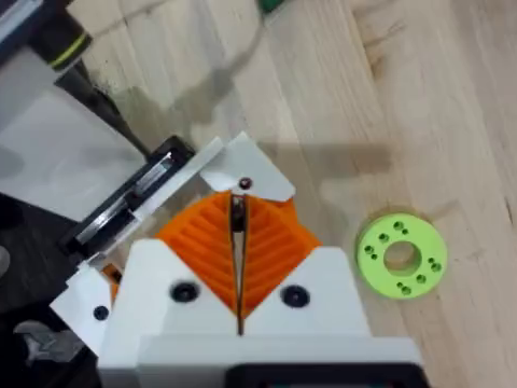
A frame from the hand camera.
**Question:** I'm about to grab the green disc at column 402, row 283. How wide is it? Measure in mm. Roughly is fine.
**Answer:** about 88 millimetres

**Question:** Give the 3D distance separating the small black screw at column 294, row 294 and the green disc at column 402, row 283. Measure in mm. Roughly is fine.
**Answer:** about 323 millimetres

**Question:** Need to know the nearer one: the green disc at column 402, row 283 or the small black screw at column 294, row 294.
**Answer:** the small black screw

